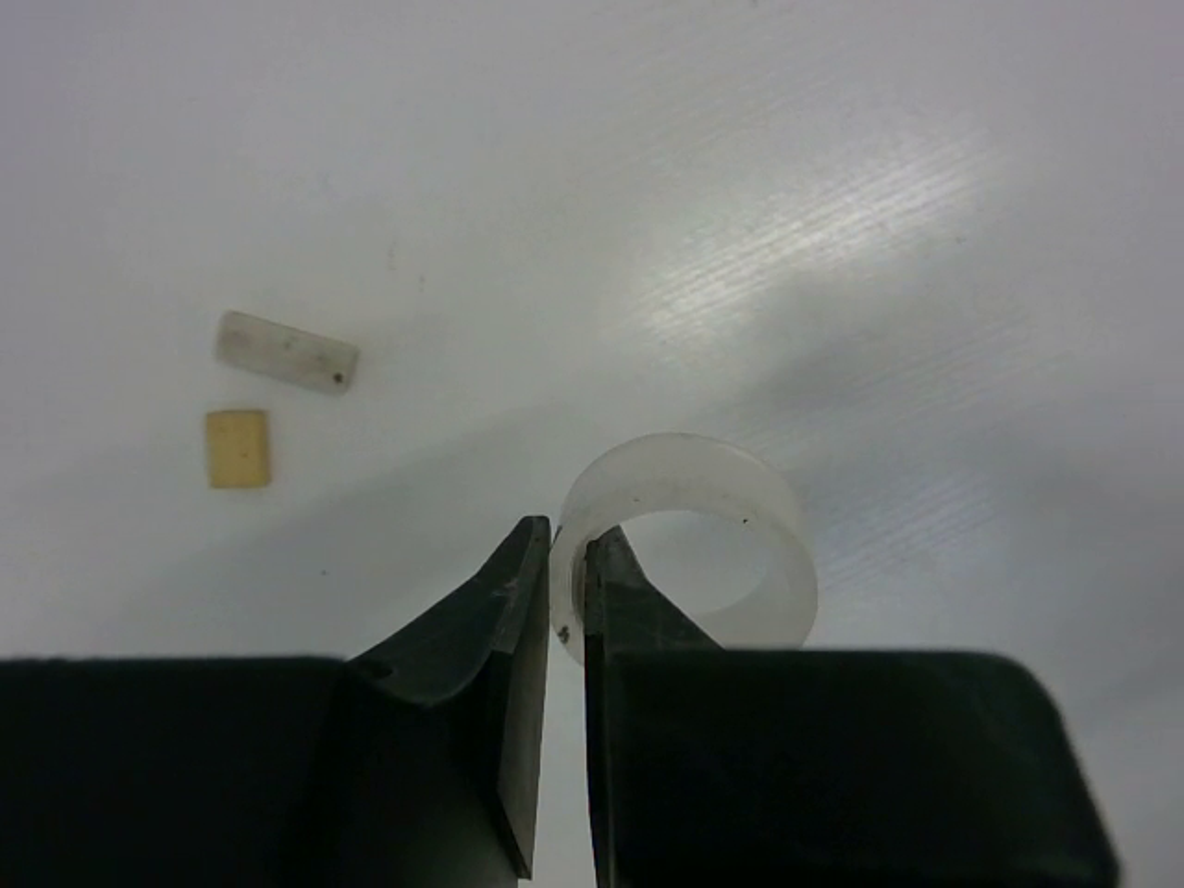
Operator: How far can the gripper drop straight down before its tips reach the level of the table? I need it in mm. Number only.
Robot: 166
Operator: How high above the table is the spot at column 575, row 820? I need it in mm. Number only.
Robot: 0
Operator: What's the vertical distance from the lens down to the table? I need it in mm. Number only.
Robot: 311
